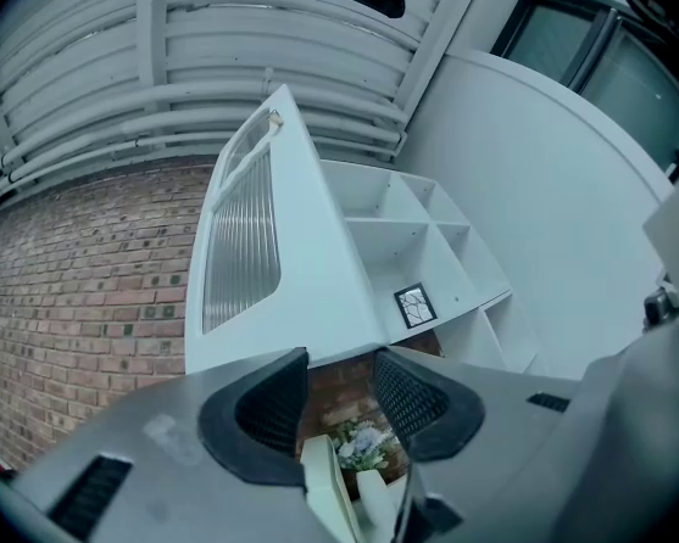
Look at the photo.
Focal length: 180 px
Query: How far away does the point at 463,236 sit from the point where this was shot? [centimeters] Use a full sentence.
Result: The camera sees the point at 463,236 at a depth of 73.9 cm.
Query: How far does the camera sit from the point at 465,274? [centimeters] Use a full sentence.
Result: The distance between the lens and the point at 465,274 is 51.5 cm.
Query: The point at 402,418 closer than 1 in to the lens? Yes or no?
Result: no
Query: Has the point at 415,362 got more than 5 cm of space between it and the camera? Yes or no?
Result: yes
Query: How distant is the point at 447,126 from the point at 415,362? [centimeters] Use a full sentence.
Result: The 3D distance between the point at 415,362 and the point at 447,126 comes to 156.5 cm.
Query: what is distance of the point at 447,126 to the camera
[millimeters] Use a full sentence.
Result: The camera sees the point at 447,126 at a depth of 962 mm.
